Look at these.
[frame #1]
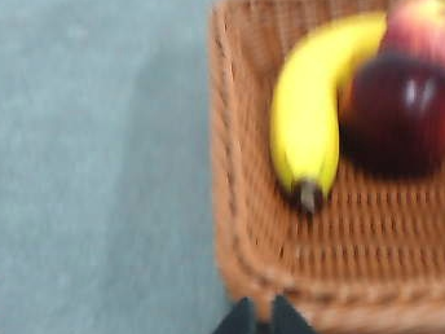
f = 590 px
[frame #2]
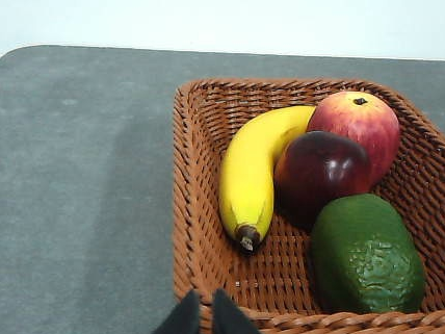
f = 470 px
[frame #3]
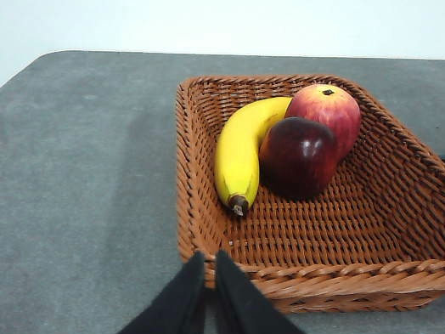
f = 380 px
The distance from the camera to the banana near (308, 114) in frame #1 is 30.3 cm.
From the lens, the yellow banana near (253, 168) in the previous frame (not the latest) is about 31.9 cm away.
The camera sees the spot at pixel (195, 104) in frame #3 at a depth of 39.8 cm.
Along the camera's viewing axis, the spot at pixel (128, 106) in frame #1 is 41.9 cm out.
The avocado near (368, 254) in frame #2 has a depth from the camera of 23.5 cm.
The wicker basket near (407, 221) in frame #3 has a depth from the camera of 28.9 cm.
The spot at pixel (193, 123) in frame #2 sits 36.5 cm from the camera.
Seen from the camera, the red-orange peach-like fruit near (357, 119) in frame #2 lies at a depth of 34.2 cm.
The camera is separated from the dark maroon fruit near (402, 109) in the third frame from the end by 28.6 cm.
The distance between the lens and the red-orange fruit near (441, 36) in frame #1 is 32.1 cm.
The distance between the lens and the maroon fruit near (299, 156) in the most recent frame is 29.9 cm.
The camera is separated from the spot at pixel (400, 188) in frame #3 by 30.6 cm.
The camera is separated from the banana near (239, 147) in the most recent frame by 32.0 cm.
